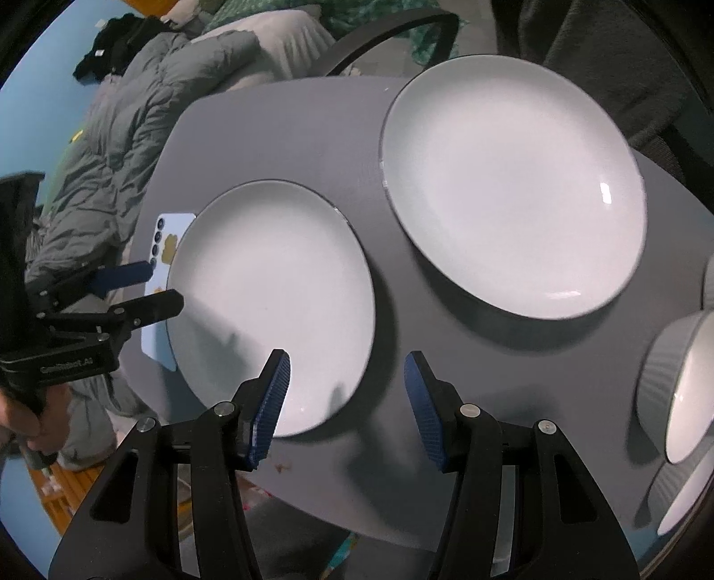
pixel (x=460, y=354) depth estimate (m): 0.15
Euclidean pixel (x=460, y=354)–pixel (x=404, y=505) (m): 0.12
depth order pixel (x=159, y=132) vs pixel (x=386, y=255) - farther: pixel (x=159, y=132)
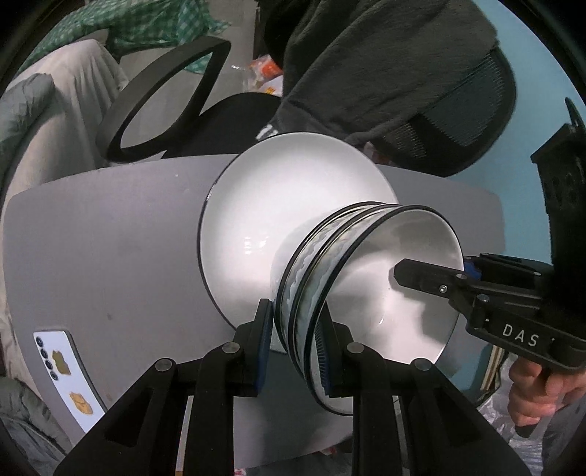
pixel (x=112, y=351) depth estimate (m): 0.14
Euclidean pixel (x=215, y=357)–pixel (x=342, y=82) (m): 0.42
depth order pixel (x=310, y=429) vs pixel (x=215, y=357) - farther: pixel (x=310, y=429)
